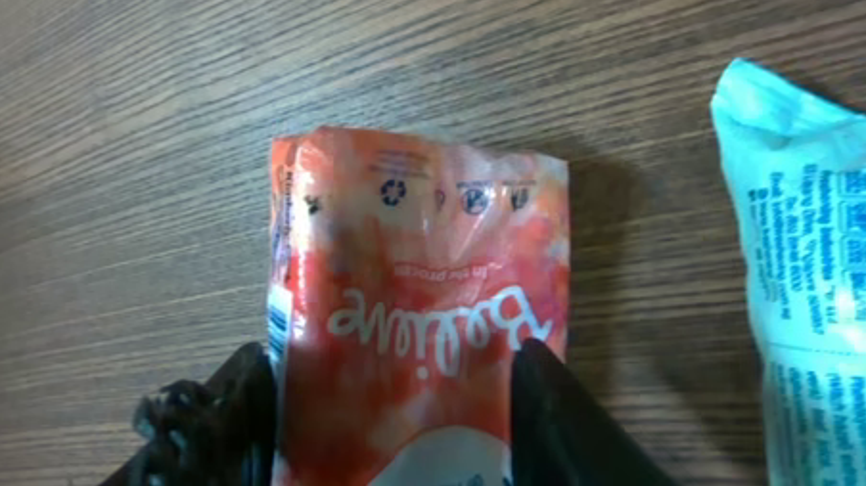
> how far to the red packet near (422, 224) from gripper tips in each direction
[inches]
right 0.2in, up 0.7in, forward 0.6in
